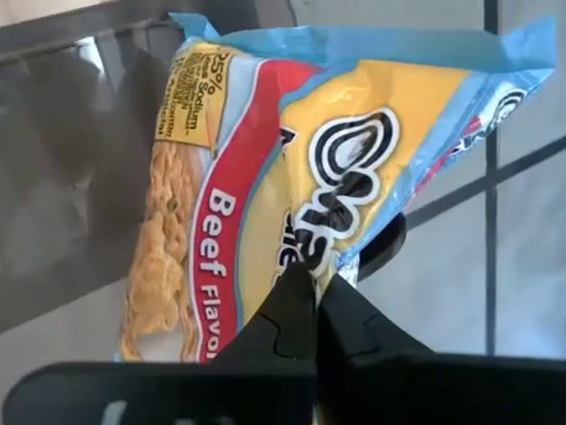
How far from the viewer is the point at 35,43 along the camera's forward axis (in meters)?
0.168

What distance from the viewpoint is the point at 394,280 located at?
1513 mm

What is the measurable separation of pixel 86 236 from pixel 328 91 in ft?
0.519

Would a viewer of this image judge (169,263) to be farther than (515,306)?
No

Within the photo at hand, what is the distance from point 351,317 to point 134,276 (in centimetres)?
8.5

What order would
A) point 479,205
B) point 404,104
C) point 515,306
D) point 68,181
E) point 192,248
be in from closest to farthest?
point 404,104 → point 192,248 → point 68,181 → point 479,205 → point 515,306

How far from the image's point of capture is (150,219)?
12.9 cm

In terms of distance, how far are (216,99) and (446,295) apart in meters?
1.791

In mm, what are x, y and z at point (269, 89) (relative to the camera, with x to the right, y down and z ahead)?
(-4, -32, 103)

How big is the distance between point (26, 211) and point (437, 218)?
1.513 metres

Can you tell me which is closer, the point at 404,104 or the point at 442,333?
the point at 404,104

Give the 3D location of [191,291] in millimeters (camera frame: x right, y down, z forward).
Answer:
(-28, 24, 119)

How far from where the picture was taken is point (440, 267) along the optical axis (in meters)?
1.628

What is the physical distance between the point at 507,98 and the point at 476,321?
2076 mm

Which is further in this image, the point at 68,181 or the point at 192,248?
the point at 68,181

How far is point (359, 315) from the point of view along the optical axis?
0.244 feet

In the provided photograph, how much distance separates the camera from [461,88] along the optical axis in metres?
0.092

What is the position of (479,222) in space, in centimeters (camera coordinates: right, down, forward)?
(80.4, 4.1, 167.2)

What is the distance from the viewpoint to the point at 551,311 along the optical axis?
2.292 meters

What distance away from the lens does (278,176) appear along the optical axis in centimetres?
10.4

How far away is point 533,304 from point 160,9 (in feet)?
8.096

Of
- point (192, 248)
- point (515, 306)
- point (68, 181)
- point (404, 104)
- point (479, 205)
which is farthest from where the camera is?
point (515, 306)

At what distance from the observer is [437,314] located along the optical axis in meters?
1.728
